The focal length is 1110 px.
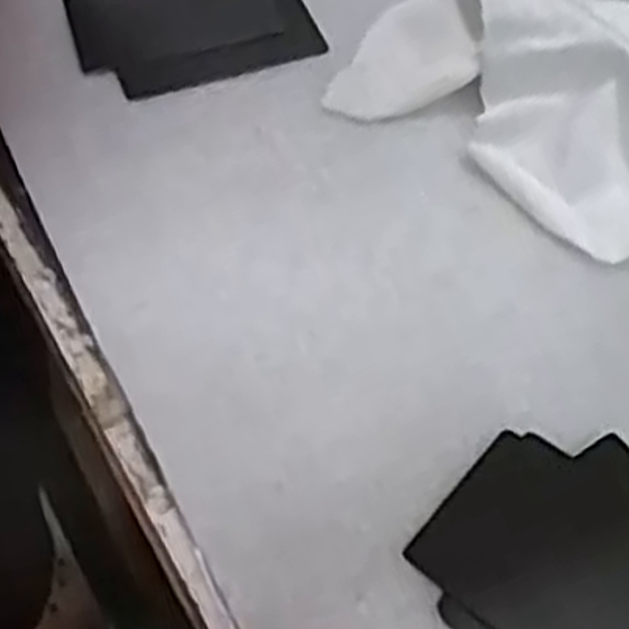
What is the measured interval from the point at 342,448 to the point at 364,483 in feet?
0.043

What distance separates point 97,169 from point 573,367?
185 millimetres

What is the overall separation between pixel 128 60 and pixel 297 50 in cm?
6.8

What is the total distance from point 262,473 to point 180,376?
0.043m

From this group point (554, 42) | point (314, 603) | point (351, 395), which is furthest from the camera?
point (554, 42)

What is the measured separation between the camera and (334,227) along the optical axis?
39.2 cm

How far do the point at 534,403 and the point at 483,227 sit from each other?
0.072 m

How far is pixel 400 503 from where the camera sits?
0.330m

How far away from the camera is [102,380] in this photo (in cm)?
36.3

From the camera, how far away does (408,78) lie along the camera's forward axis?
42.6 centimetres

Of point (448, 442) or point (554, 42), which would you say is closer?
point (448, 442)

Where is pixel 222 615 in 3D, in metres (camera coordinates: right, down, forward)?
(-0.025, 0.083, 0.318)

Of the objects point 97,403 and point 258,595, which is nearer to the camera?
point 258,595

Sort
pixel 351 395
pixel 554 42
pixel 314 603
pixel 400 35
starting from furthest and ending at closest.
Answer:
pixel 400 35 > pixel 554 42 > pixel 351 395 > pixel 314 603

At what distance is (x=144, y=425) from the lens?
34.8cm

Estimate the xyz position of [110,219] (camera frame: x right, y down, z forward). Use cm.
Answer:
(-7.3, -3.4, 39.5)

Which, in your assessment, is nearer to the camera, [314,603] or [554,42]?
[314,603]

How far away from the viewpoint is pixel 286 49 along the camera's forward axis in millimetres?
439

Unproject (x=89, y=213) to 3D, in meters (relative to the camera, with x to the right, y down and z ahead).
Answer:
(-0.081, -0.037, 0.397)

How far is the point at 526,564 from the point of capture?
0.318 meters

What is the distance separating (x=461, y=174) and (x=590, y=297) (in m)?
0.067

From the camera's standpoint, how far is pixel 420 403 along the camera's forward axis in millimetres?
351

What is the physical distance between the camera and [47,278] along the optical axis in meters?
0.383
